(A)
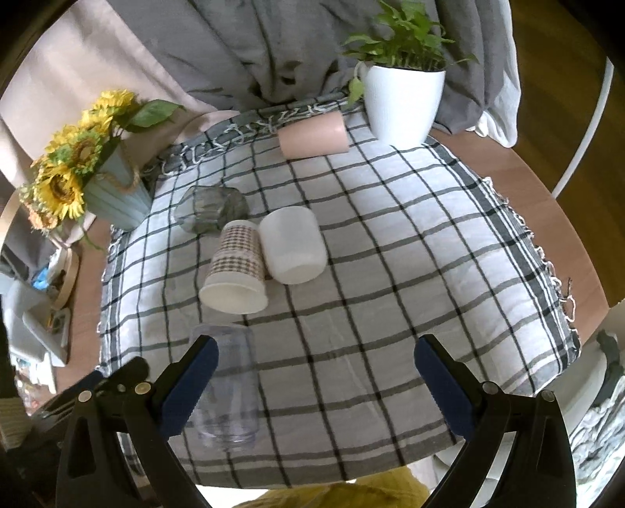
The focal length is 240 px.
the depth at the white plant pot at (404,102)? ~10.8 inches
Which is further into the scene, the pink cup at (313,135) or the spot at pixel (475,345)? The pink cup at (313,135)
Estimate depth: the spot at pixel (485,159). ~13.1 inches
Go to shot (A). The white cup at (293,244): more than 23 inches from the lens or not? Nope
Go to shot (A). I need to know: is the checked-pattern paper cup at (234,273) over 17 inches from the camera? Nope
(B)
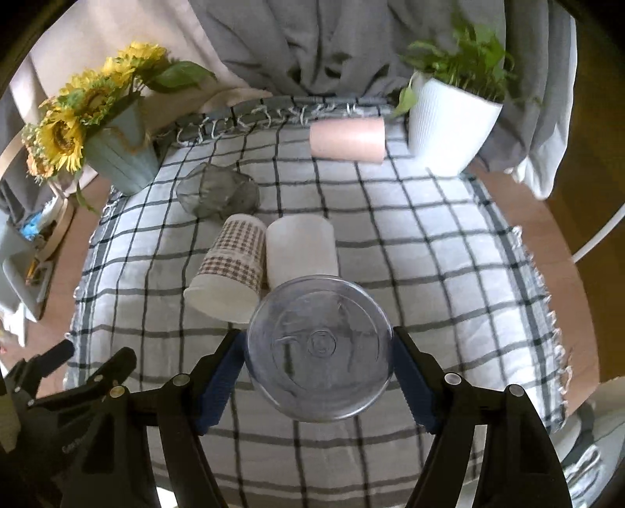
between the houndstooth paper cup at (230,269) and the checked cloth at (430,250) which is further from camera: The checked cloth
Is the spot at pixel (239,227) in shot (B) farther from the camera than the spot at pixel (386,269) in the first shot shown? Nope
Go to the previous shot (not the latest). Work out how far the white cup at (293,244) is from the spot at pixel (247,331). ~4.4 inches
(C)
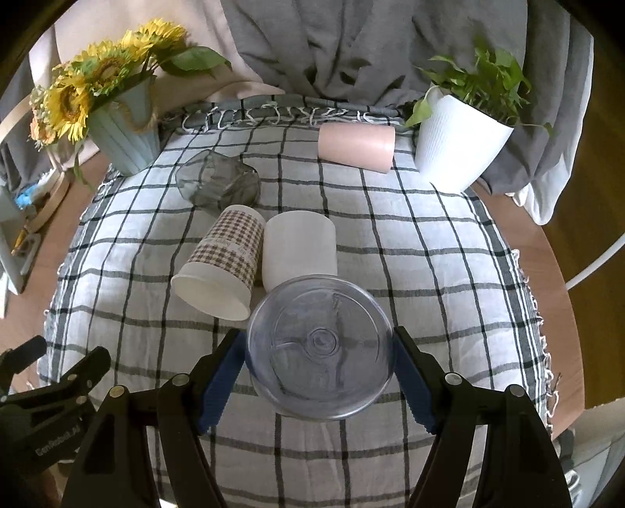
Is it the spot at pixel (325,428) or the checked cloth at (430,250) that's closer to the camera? The spot at pixel (325,428)
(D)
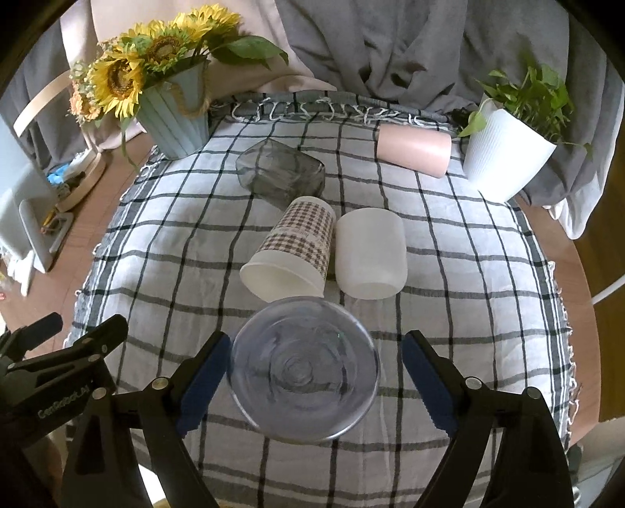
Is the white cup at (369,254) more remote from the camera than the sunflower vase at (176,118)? Nope
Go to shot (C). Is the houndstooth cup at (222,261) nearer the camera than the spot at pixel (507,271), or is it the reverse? The houndstooth cup at (222,261)
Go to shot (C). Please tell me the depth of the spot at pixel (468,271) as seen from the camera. ~10.2 inches
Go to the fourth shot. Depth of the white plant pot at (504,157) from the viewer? ~9.3 inches
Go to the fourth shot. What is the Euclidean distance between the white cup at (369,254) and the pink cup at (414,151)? ~8.1 inches
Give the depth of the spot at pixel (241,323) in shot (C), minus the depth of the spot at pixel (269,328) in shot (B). 4.2 inches
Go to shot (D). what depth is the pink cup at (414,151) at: ~11.3 inches
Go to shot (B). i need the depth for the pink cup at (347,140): ~11.7 inches
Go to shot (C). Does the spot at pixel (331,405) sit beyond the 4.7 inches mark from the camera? Nope
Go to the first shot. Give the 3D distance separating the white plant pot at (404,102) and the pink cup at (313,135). ~6.0 inches
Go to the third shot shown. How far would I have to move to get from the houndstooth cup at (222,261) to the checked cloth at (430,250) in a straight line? ~9.1 inches
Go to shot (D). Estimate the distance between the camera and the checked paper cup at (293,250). ~7.0 inches
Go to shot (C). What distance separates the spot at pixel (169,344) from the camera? ~7.7 inches
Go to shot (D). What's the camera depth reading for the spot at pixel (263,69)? ~13.3 inches
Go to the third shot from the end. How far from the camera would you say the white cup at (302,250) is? ~8.0 inches
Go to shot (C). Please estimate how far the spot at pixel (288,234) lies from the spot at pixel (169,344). ~6.2 inches
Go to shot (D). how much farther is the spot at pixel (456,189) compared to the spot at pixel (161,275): ~2.9 inches
